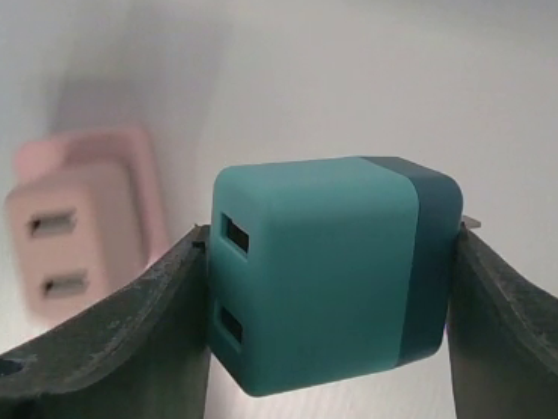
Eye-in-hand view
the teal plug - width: 4.7 cm.
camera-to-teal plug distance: 11.6 cm.
